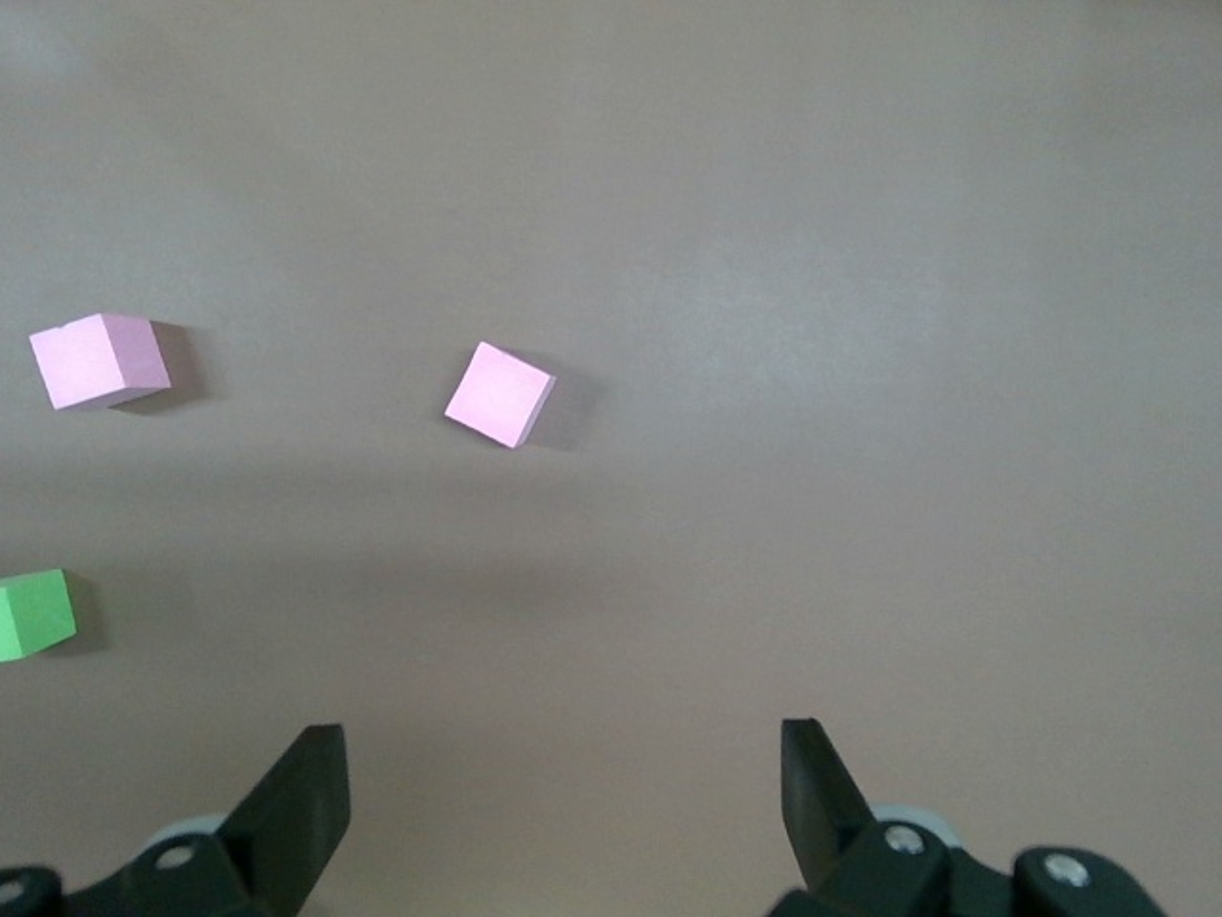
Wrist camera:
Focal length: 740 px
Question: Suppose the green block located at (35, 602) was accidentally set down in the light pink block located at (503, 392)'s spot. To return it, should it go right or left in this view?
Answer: left

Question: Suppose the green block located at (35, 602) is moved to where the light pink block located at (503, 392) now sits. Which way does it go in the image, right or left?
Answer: right

